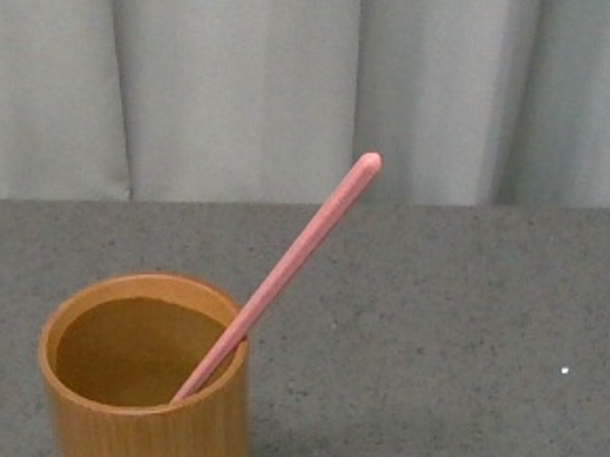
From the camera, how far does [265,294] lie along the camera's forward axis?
304 millimetres

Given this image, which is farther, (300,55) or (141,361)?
(300,55)

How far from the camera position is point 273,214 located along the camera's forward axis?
617 millimetres

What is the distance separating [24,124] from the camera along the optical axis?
576mm

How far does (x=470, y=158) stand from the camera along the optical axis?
637 millimetres

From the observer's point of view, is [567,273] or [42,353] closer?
[42,353]

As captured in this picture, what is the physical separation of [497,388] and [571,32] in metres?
0.286

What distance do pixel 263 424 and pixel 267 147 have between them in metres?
0.225

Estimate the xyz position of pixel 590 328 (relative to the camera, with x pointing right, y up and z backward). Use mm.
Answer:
(173, -60, -535)

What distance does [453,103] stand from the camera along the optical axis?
616 millimetres

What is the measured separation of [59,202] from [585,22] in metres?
0.408

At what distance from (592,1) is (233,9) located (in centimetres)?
26.0

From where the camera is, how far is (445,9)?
1.910 feet

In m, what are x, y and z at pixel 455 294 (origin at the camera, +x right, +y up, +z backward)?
(0.095, -0.042, -0.553)

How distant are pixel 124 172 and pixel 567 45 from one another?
343 mm

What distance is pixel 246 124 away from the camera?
599mm

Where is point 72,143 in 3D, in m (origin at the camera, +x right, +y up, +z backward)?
(-0.169, 0.062, -0.590)

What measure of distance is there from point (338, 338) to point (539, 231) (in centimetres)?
19.4

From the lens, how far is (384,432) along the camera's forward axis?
17.86 inches

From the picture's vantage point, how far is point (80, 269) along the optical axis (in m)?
0.551

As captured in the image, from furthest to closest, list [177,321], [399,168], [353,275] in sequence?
1. [399,168]
2. [353,275]
3. [177,321]

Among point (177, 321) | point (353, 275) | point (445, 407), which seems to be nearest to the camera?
point (177, 321)
